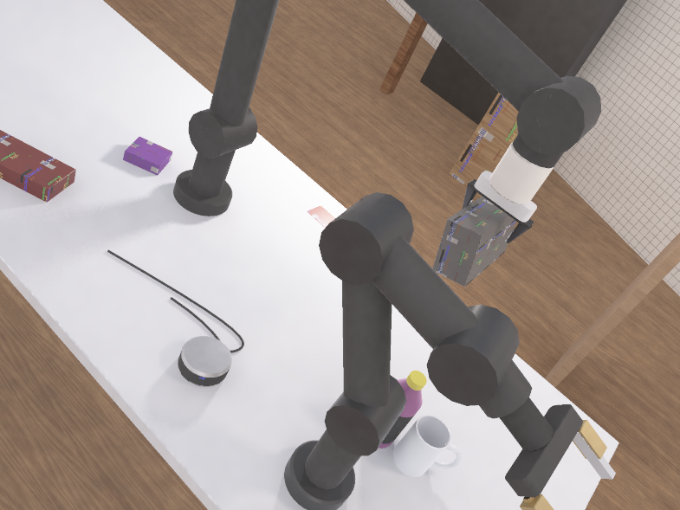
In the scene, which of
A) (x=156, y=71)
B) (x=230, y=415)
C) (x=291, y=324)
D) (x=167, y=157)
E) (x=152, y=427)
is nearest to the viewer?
(x=152, y=427)

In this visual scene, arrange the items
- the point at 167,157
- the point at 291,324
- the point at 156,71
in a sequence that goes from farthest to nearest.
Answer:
1. the point at 156,71
2. the point at 167,157
3. the point at 291,324

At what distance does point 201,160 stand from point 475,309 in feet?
2.462

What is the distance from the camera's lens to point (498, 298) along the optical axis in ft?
9.017

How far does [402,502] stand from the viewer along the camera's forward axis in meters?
1.042

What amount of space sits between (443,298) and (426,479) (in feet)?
1.626

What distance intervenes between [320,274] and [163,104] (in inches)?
24.74

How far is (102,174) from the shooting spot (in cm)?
133.8

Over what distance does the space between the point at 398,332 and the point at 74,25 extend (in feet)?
3.950

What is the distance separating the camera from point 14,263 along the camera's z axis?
3.574ft

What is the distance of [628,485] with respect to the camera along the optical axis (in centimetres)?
223.2

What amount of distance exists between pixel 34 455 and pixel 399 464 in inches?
37.56

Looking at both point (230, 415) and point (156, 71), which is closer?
point (230, 415)

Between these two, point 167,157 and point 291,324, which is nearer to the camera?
point 291,324

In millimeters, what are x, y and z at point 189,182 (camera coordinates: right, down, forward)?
(-319, -154, 1362)

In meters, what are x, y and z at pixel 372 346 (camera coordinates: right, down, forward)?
(0.041, 0.115, 0.803)

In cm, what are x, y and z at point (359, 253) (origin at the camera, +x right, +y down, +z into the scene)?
(2.3, -0.2, 72.5)

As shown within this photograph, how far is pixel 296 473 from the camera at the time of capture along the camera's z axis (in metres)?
0.967

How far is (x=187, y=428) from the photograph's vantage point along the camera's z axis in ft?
3.251

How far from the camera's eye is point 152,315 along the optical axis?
3.680ft

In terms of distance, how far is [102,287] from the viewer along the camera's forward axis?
1125 mm

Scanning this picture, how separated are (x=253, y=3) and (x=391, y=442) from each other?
2.598 feet
